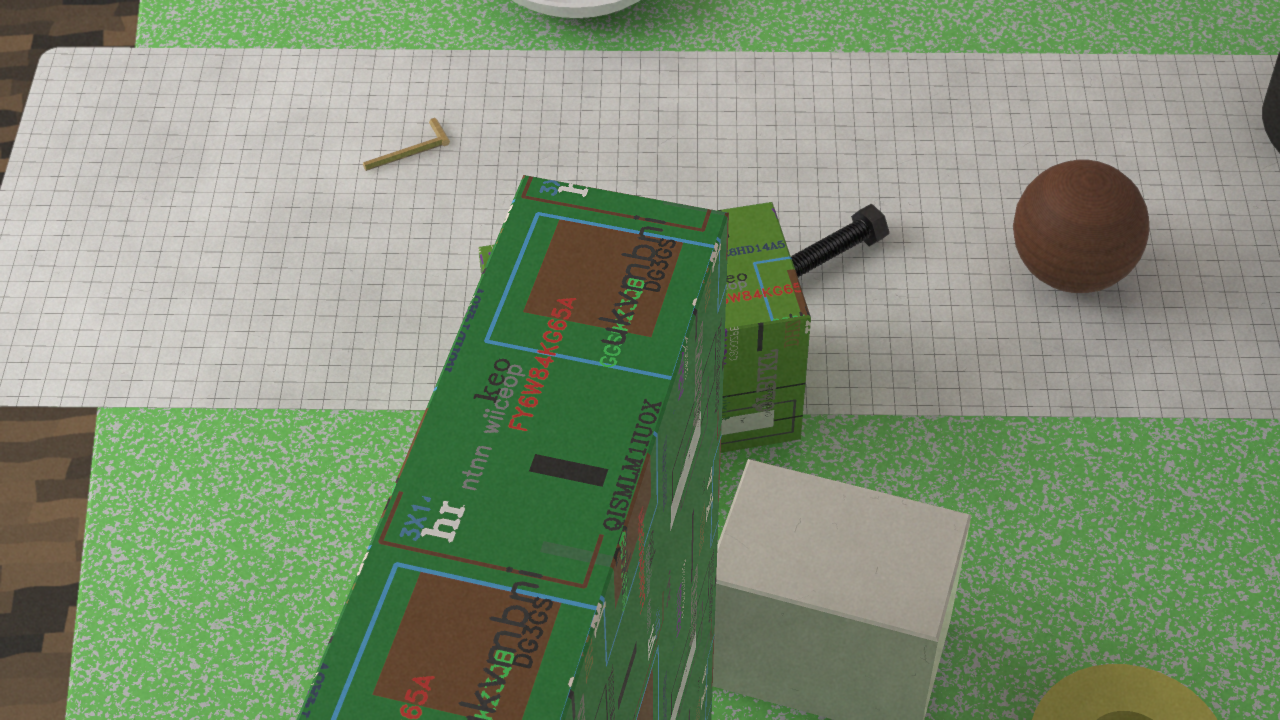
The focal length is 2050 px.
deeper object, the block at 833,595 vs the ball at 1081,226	ball
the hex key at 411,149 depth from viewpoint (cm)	93.7
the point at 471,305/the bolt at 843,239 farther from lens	bolt at 843,239
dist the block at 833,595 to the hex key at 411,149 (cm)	34.0
